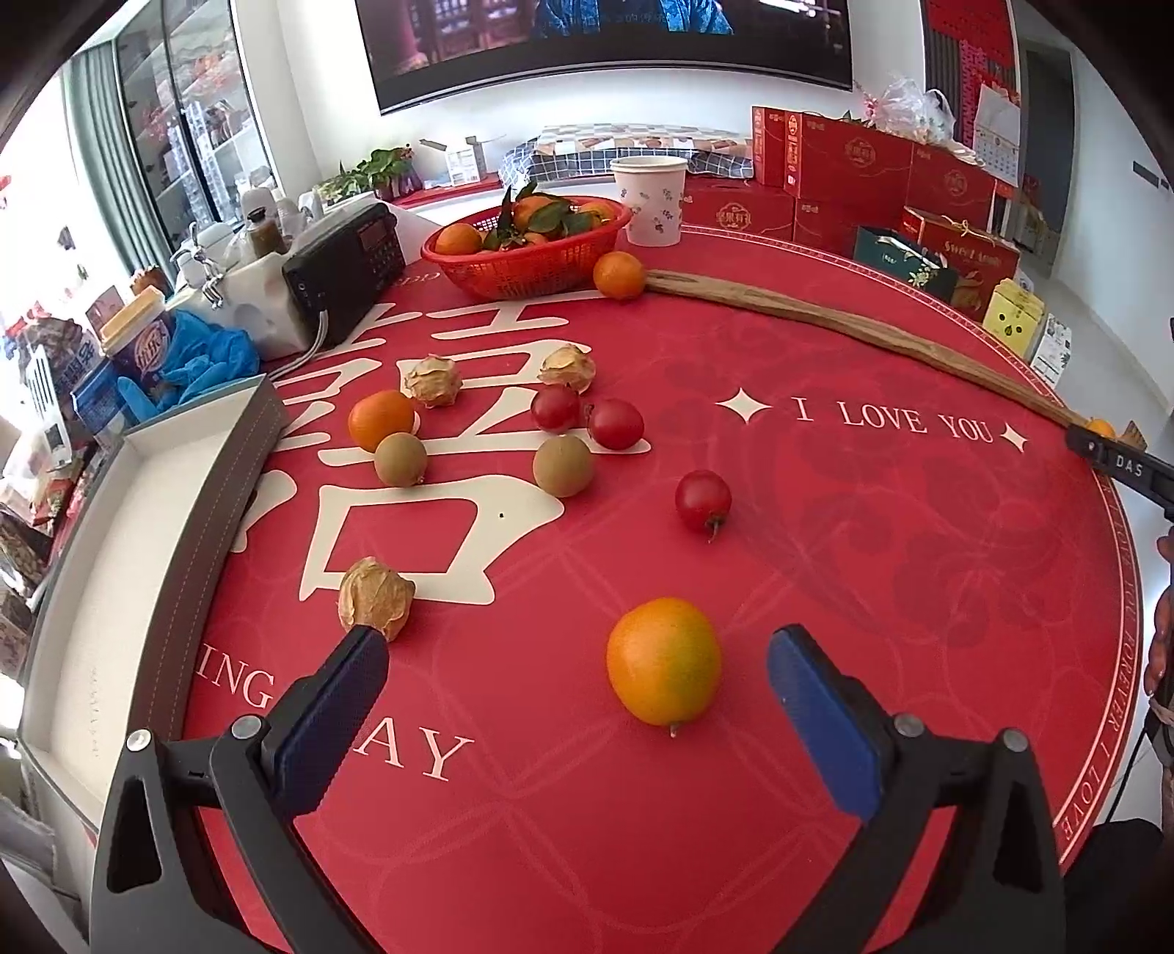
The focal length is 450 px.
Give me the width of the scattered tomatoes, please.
2.2 cm
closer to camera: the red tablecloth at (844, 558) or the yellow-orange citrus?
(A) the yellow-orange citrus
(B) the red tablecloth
A
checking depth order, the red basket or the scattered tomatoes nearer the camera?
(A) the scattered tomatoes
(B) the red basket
A
